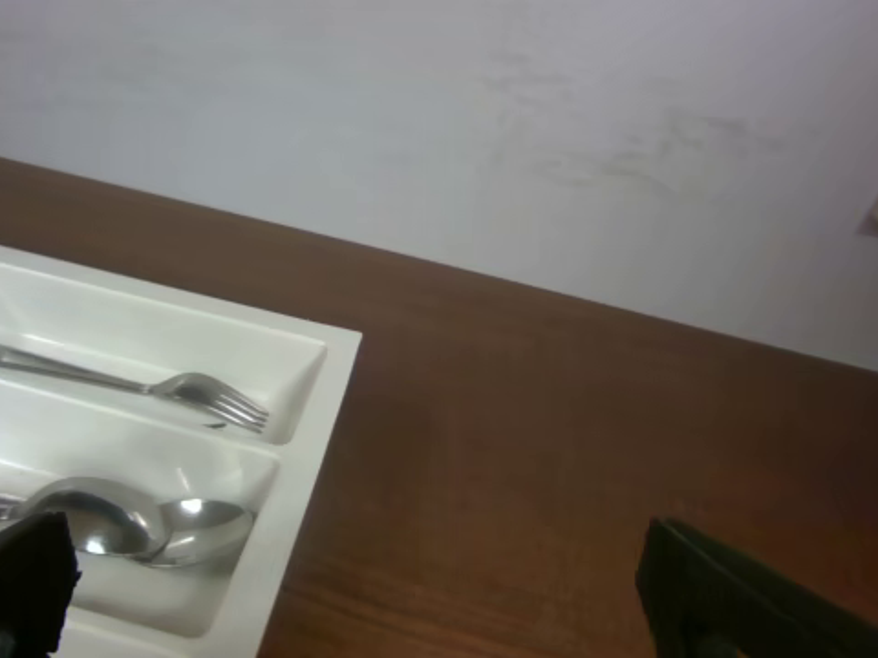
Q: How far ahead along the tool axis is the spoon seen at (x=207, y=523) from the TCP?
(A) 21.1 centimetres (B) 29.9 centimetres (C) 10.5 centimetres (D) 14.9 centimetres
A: D
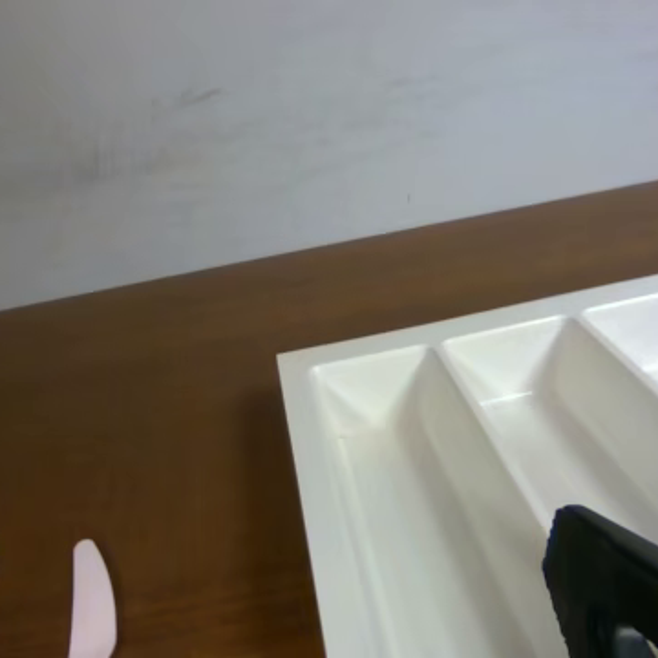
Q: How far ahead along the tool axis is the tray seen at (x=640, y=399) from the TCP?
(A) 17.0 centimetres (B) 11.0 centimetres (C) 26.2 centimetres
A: A
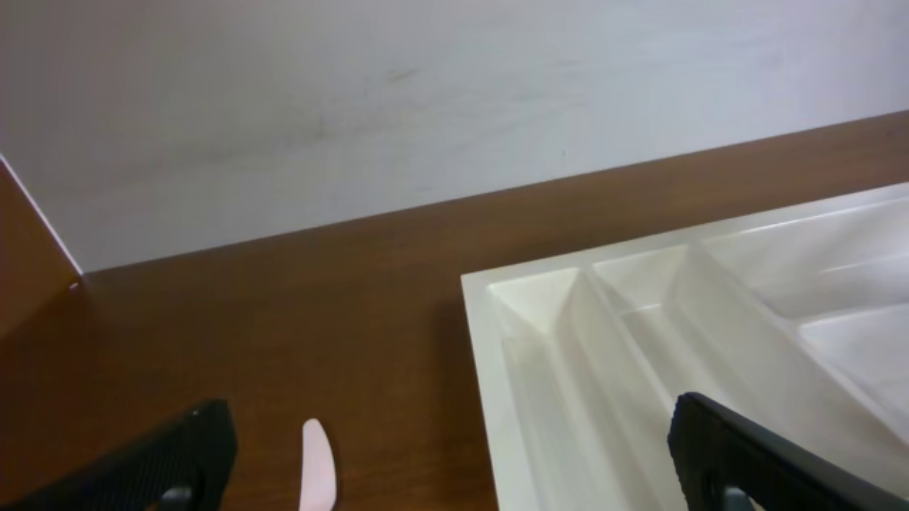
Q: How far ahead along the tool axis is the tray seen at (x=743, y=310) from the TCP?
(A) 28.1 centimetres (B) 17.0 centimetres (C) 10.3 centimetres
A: B
